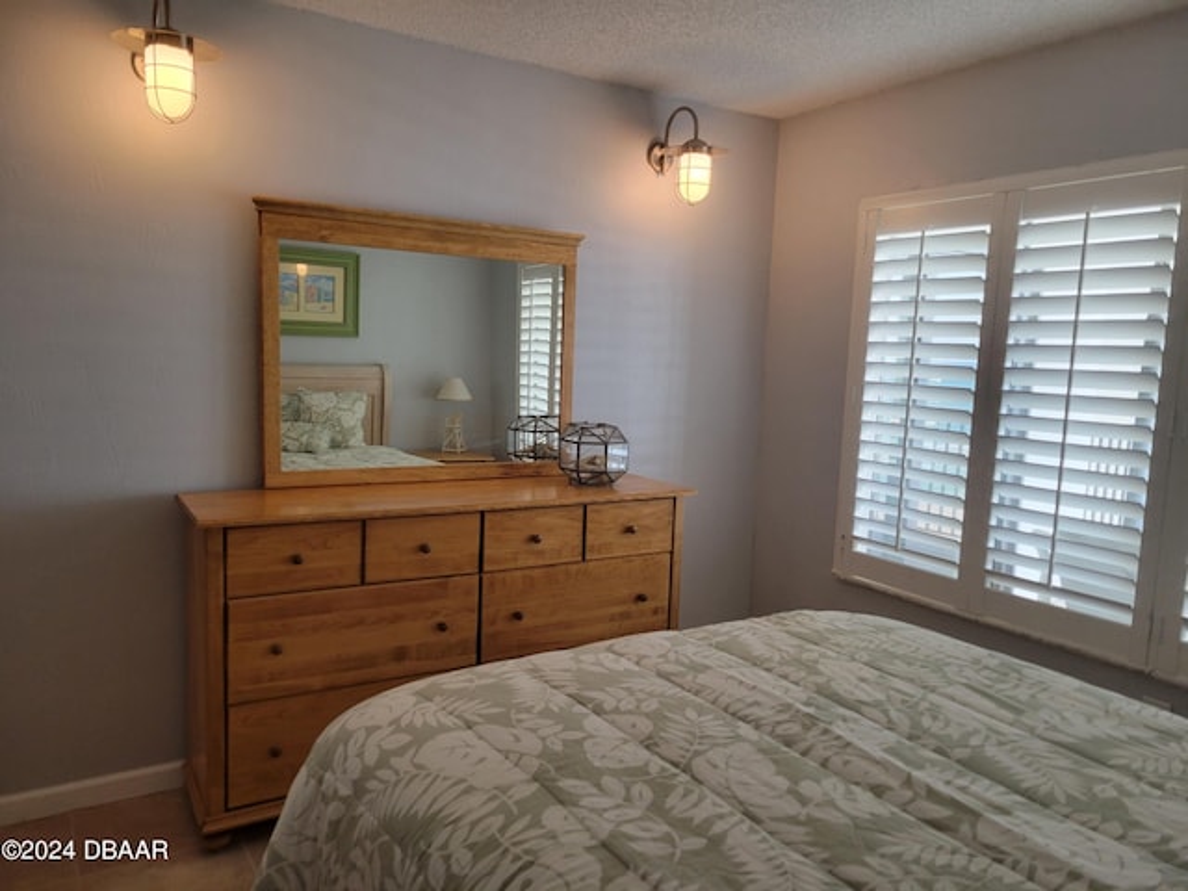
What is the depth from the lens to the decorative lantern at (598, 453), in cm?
309.8
